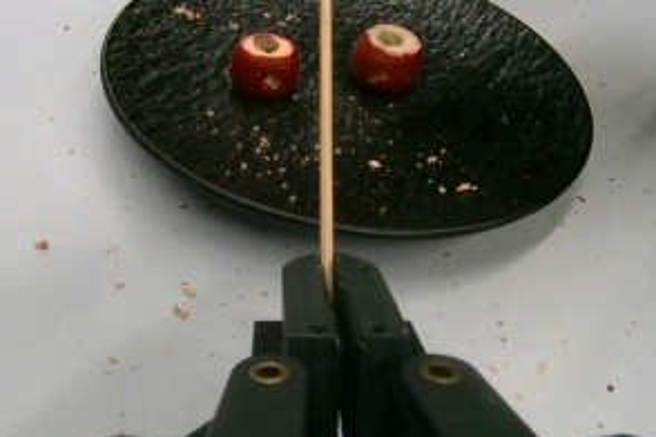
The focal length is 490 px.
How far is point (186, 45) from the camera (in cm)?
22.1
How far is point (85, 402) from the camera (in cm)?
13.4
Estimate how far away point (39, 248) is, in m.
0.163
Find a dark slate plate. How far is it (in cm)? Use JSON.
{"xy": [462, 152], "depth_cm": 19.6}
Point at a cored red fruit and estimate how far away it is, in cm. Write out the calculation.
Pixel: (264, 59)
Edges: (228, 65), (300, 65)
Span in pixels = 300 - 228 = 72 px
True span ≈ 3.0 cm
Distance = focal length * true span / span in pixels = 490 * 3.0 / 72 = 20.4 cm
